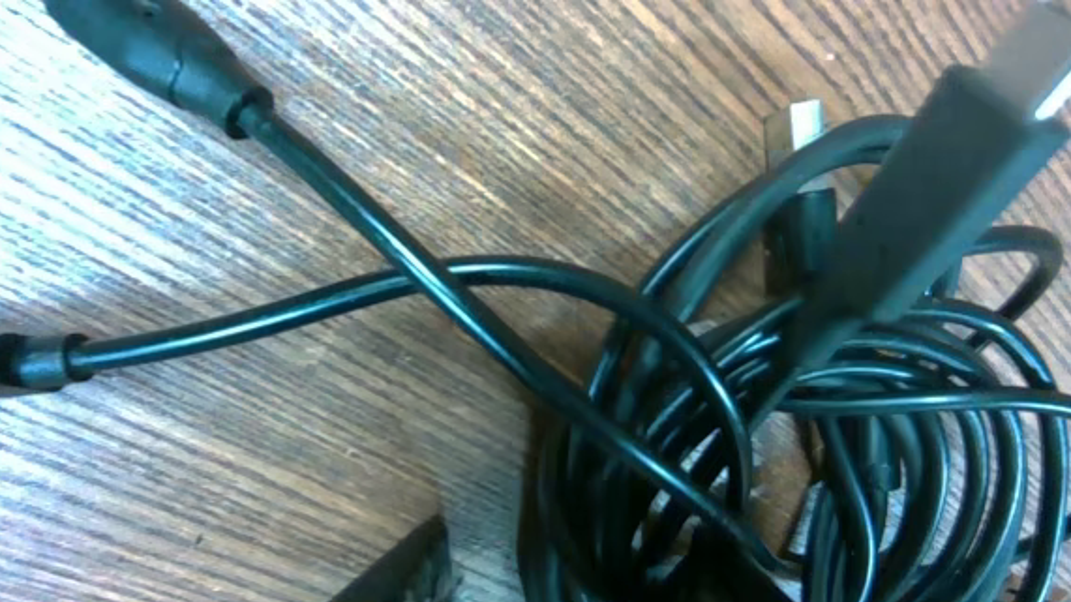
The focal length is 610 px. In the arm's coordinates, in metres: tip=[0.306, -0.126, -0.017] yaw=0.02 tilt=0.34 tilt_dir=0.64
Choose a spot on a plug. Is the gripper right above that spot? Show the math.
Plug: at (145, 36)
Going straight down, the gripper lands at: (567, 554)
Offset right in the picture ≈ -0.048 m
Offset up in the picture ≈ 0.072 m
Picture right, in the arm's axes = (cos(yaw), sin(yaw)) = (cos(0.02), sin(0.02)) = (1.000, 0.020)
Picture up, in the arm's axes = (-sin(yaw), cos(yaw)) = (-0.020, 1.000)
Move = offset right × picture right + offset up × picture up = -0.048 × (1.000, 0.020) + 0.072 × (-0.020, 1.000) = (-0.049, 0.071) m
New position = tip + move = (0.306, -0.126) + (-0.049, 0.071) = (0.257, -0.055) m
Distance to move = √((-0.049)² + 0.071²) = 0.086 m
Lined up (within 0.02 m)? 0.086 ≥ 0.02, so no
